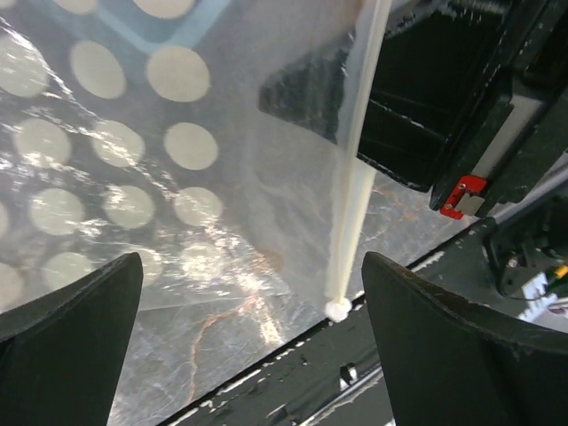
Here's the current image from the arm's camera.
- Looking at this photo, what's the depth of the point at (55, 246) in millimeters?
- The point at (55, 246) sits about 235 mm away.
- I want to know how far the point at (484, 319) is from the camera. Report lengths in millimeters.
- It's 88 mm away.
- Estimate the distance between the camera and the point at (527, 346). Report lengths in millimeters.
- Its depth is about 67 mm.
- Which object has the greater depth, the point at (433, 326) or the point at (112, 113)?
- Probably the point at (112, 113).
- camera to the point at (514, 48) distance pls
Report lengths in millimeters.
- 103 mm or so.
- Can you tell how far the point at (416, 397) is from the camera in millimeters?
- Close to 104 mm.
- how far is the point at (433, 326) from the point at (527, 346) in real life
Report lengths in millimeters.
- Best guess: 28 mm.
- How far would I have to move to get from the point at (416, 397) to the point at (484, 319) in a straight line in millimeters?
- Roughly 31 mm in a straight line.
